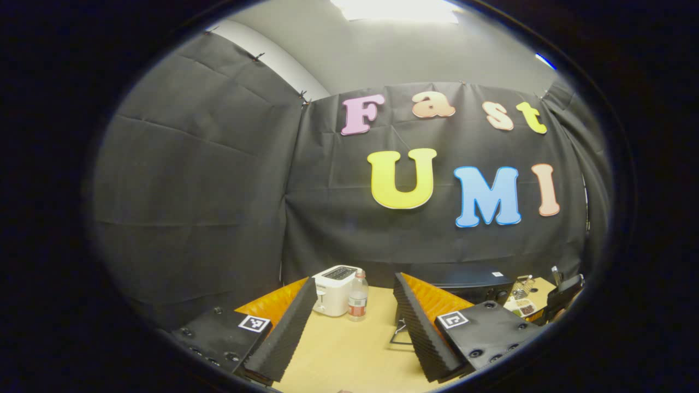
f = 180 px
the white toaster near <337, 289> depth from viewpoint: 50 cm
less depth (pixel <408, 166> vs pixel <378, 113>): pixel <408, 166>
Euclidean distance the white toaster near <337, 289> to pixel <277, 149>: 93 cm
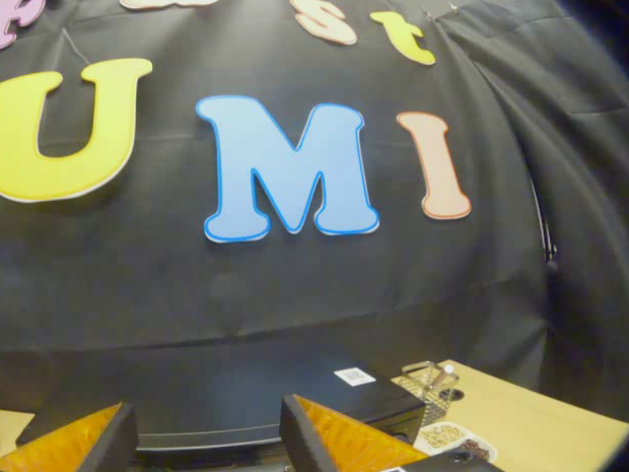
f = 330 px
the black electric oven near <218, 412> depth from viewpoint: 22 cm
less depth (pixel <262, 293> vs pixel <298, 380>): pixel <298, 380>
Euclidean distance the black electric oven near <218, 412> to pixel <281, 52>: 78 cm
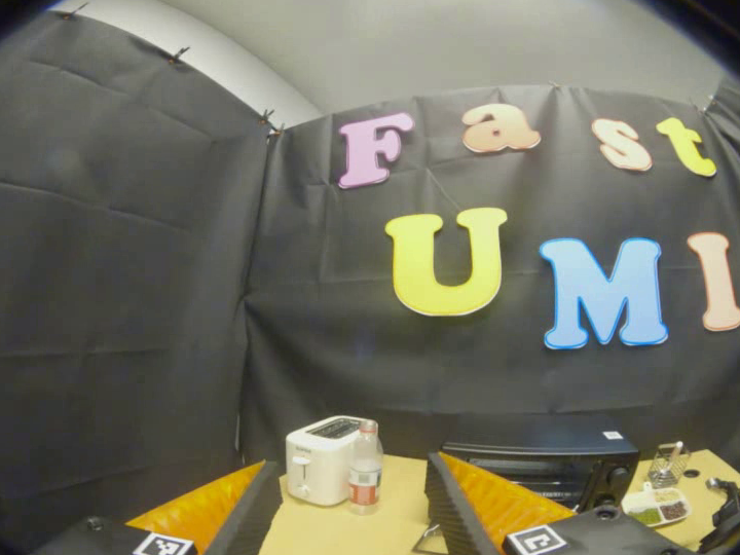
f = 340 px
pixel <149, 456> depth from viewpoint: 60 cm
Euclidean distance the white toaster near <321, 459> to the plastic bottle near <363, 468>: 9 cm
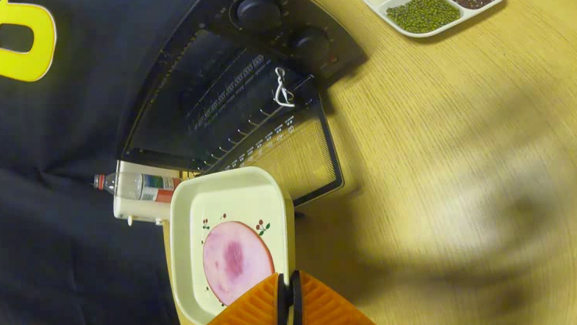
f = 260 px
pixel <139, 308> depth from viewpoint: 83 cm
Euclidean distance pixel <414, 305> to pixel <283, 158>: 22 cm
